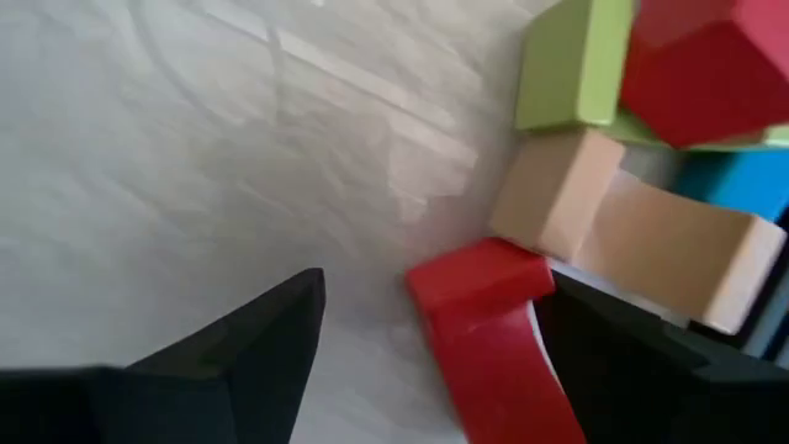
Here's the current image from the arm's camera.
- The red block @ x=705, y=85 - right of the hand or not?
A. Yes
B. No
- A
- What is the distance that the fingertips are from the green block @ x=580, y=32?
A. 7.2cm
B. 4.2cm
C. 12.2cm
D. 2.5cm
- A
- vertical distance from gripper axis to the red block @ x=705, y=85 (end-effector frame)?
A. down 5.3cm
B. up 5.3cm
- B
